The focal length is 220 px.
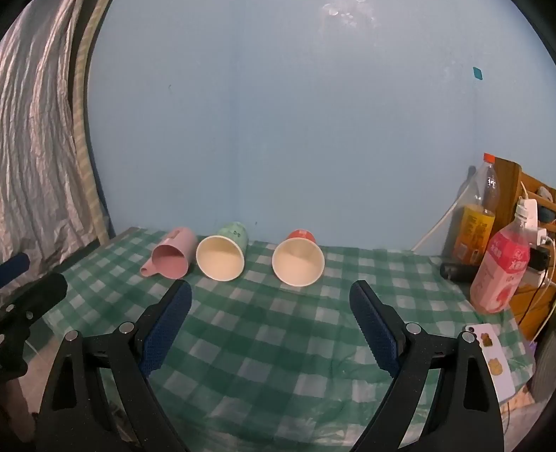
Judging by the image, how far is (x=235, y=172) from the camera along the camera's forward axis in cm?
46.5

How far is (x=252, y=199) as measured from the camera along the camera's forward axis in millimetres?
484

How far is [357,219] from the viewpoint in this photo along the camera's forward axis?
0.457 m

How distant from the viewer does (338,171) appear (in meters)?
0.424

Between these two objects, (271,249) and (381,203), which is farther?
(271,249)

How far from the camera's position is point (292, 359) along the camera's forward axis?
232 millimetres

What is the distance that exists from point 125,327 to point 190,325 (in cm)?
24.5

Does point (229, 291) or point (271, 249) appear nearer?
point (229, 291)

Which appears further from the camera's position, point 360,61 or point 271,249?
point 271,249

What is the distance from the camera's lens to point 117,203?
1.875 feet

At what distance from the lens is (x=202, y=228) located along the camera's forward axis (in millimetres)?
538

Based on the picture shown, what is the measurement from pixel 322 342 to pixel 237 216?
343mm

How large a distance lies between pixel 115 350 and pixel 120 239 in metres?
0.584

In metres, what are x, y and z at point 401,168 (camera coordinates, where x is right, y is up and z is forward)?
(0.257, 0.119, 0.392)

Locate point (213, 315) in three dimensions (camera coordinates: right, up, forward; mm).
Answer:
(-95, -134, 296)

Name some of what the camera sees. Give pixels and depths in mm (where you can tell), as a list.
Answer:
- red paper cup (298, 258): 378 mm
- phone (492, 360)
- green paper cup (221, 252): 396 mm
- handle (148, 268): 361 mm

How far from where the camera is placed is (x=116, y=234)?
0.628 metres

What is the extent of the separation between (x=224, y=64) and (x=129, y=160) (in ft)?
1.226
